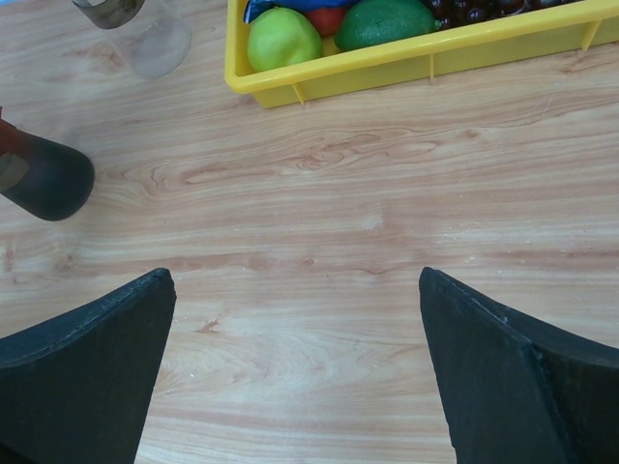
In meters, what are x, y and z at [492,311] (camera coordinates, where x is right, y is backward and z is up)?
(0.044, -0.102, -0.019)

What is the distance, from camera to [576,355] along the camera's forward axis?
7.3cm

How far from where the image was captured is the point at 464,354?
10.9 centimetres

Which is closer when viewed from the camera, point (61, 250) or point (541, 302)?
point (541, 302)

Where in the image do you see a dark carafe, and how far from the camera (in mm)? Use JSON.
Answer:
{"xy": [37, 178], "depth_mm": 416}

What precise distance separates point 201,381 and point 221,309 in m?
0.065

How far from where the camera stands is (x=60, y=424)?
0.079 metres

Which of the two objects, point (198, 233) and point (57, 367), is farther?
point (198, 233)

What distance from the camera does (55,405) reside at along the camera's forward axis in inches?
3.03

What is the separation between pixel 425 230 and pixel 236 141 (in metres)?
0.214

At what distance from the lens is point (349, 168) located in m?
0.392

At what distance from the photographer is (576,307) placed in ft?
1.017

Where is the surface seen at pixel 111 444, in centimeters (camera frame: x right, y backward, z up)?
(-4.9, -10.0, -5.2)

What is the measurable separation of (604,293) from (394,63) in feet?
0.814

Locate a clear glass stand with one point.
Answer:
[156, 43]

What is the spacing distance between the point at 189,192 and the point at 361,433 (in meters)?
0.281

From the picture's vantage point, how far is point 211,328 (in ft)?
1.253

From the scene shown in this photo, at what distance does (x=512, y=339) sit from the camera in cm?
8.6

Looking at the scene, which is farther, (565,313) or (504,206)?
(504,206)
